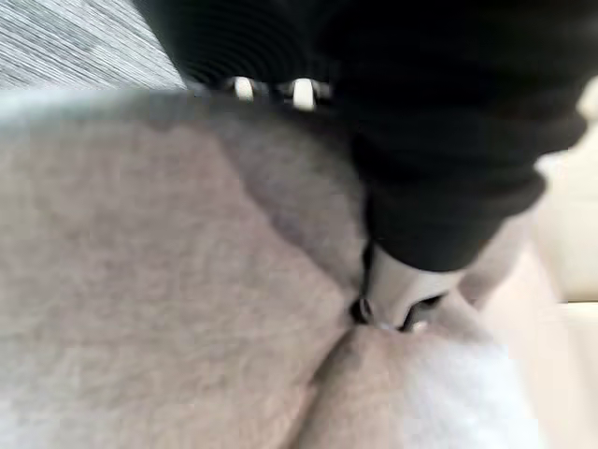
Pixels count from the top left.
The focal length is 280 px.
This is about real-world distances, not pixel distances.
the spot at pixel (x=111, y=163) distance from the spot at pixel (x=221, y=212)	3 centimeters
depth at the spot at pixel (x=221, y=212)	8 centimeters
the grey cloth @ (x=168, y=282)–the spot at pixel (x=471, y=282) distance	12 centimeters
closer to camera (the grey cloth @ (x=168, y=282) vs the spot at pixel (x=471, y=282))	the grey cloth @ (x=168, y=282)
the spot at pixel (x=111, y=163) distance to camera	8 centimeters
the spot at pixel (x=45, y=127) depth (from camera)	8 centimeters
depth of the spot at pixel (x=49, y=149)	8 centimeters
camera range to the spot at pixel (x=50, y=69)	31 centimeters
